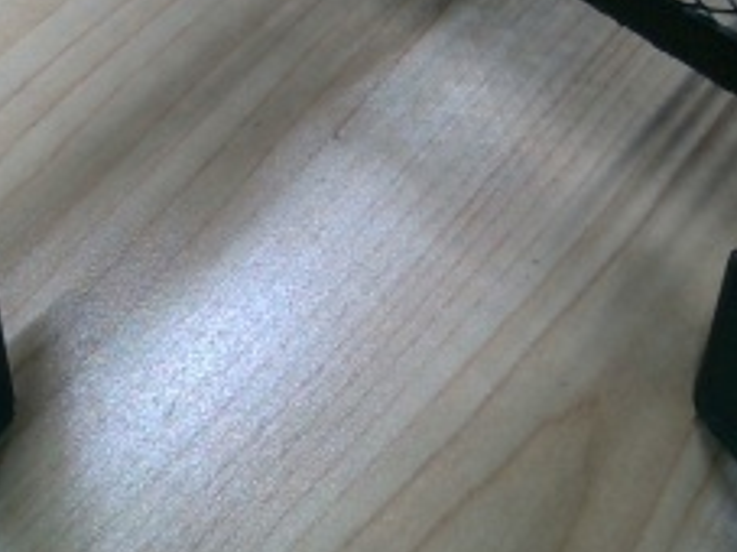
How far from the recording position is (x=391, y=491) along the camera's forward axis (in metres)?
0.103

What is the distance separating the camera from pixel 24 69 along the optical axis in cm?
12.5

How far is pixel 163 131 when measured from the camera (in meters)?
0.122

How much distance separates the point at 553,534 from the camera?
4.05 inches

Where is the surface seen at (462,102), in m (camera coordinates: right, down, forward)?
(0.017, -0.031, 0.130)

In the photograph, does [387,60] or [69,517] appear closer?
[69,517]

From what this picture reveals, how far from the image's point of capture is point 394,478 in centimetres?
10.3

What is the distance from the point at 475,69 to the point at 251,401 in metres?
0.074

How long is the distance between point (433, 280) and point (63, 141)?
0.225 ft

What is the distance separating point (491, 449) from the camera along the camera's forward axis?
0.106 m

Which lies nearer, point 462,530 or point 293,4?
point 462,530

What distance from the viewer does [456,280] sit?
117 millimetres

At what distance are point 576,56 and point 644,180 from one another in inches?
1.09

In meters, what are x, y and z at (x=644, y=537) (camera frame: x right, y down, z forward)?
(0.039, 0.038, 0.104)

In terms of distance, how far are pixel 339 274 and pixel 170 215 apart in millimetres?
30

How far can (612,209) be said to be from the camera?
12.5 cm

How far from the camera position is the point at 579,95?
0.133 metres

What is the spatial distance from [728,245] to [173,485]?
3.87 inches

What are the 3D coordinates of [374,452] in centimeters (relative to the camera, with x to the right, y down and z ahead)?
(0.1, 2.6, 10.5)

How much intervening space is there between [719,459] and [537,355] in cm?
3.0

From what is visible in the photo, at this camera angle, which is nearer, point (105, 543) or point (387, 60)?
point (105, 543)
